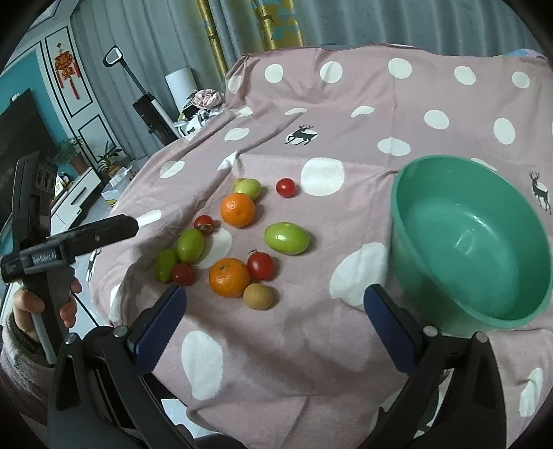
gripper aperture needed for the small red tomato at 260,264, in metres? Roughly 0.030 m.
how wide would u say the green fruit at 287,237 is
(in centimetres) Roughly 3.5 cm.
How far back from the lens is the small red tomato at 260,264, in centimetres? Roughly 21.9 cm.
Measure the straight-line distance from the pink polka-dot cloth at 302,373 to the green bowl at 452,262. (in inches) Roughly 7.8 in.
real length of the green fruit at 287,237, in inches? Roughly 2.0 in.
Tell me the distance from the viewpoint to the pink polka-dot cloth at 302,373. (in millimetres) Roughly 128 mm.
